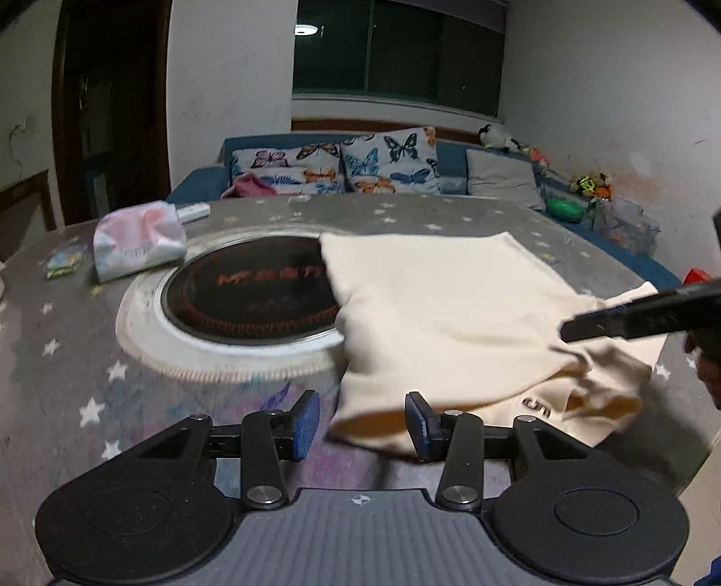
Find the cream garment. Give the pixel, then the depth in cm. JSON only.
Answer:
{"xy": [451, 316], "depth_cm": 28.4}

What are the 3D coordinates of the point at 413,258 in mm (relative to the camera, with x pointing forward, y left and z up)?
(389, -61, 70)

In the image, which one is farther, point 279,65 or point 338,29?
point 338,29

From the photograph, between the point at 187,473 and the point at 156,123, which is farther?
the point at 156,123

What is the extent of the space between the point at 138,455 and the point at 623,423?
26.1 cm

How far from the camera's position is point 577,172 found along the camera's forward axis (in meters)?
2.04

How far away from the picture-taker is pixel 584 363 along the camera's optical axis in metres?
0.21

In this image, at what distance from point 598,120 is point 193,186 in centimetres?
267.9

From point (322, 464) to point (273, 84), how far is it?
2130 mm

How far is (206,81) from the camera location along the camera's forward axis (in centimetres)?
145.5

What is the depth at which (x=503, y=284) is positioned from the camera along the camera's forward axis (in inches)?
13.72

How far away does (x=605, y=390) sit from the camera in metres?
0.18

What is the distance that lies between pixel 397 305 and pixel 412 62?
119.21 inches

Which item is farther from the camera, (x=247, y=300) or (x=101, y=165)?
(x=101, y=165)

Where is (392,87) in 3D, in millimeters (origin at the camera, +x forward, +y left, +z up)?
(2402, -264, 1990)

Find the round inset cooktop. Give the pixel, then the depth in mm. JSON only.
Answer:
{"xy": [253, 293], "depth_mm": 321}

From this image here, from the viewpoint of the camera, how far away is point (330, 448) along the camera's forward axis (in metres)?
0.18

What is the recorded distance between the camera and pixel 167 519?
0.150ft

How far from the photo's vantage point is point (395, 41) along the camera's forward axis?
2.15 m
